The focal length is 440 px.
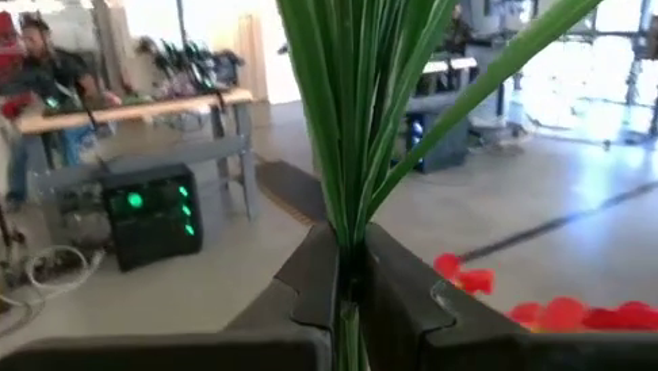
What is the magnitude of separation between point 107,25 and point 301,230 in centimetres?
250.1

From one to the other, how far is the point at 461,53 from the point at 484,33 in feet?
0.945

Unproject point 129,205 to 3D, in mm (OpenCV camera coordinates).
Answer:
(-1131, 111, 2423)

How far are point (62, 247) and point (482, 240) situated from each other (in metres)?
2.479

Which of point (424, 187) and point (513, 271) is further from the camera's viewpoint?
point (424, 187)

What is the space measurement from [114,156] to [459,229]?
7.171 feet

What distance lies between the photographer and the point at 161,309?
6.965 ft

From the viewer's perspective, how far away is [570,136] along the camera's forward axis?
441.8 centimetres

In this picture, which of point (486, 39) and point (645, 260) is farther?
point (486, 39)

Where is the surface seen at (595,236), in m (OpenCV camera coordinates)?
(1.537, 0.293, 2.612)

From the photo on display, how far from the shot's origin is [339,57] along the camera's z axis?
0.297 feet

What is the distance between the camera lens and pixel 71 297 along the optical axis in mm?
2252

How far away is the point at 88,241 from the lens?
2.646 m

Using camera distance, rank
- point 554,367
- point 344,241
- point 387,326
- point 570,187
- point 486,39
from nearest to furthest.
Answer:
point 554,367 < point 387,326 < point 344,241 < point 570,187 < point 486,39

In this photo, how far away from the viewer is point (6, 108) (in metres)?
2.456

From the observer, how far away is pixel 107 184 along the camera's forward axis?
2341 mm

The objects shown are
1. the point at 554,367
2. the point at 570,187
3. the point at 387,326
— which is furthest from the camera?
the point at 570,187

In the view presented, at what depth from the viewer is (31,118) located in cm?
226.2

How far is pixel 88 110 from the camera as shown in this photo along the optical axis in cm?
232.6

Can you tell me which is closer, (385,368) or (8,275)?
(385,368)

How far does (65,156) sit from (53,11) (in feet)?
5.795

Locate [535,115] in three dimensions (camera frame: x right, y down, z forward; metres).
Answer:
(2.221, -0.756, 4.804)

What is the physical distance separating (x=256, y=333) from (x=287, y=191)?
351.2cm
